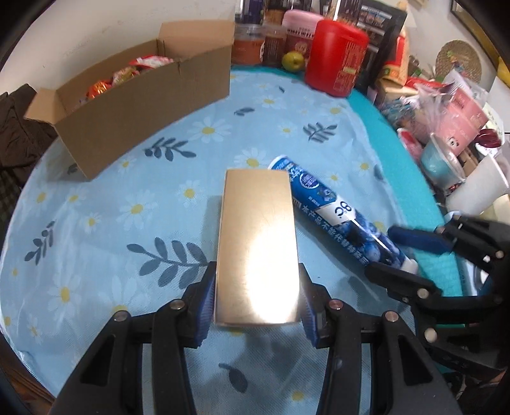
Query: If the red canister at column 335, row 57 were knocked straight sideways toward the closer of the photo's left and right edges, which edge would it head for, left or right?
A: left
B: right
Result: B
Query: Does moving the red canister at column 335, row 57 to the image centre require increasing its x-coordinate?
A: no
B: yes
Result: A
